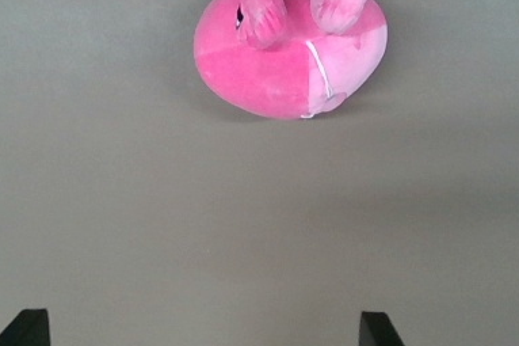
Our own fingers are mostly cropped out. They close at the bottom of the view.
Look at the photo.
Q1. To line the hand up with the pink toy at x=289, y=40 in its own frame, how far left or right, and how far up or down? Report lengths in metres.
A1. 0.055 to the right / 0.127 up

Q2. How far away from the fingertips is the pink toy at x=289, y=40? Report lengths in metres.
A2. 0.336

